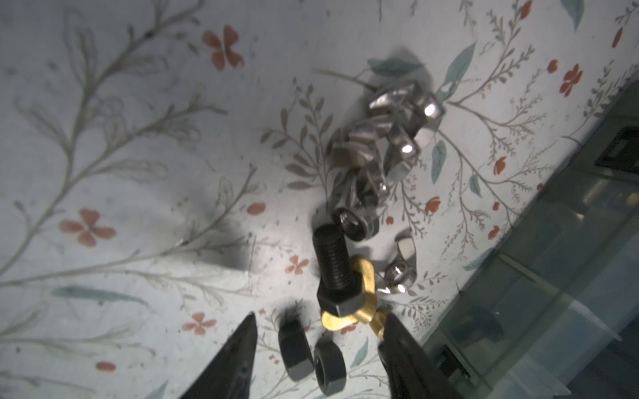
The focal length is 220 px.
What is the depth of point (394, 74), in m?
0.096
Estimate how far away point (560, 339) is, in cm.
17.5
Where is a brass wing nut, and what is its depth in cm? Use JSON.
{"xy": [331, 325], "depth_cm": 13.8}
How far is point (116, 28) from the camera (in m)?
0.063
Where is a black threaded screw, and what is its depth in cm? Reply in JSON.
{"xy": [329, 243], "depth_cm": 10.4}
